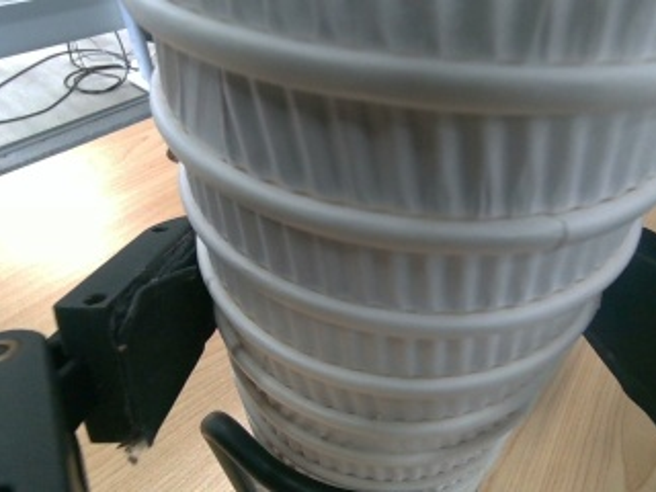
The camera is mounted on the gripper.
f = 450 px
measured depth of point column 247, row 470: 9.2 cm
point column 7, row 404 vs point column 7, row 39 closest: point column 7, row 404
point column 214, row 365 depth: 26.6 cm
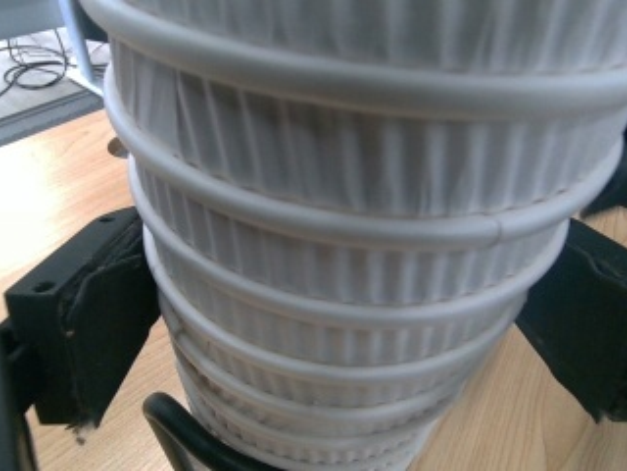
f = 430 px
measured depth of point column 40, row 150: 39.1 cm
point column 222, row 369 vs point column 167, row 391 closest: point column 222, row 369
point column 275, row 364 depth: 6.0 cm
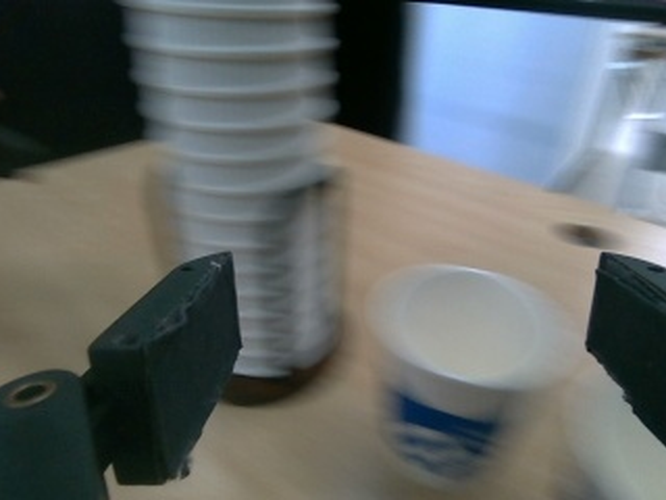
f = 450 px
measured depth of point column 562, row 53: 153.6 cm
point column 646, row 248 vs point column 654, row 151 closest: point column 646, row 248
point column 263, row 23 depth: 18.5 cm
